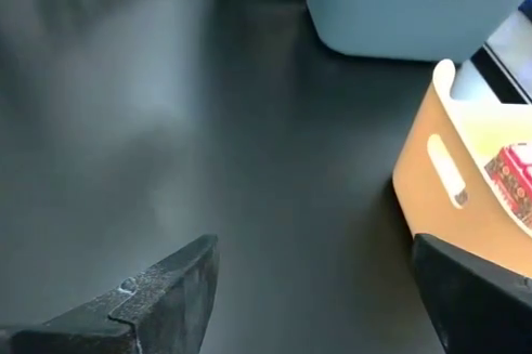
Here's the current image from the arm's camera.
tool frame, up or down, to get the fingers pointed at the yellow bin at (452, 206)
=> down
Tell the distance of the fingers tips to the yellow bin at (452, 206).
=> 175 millimeters
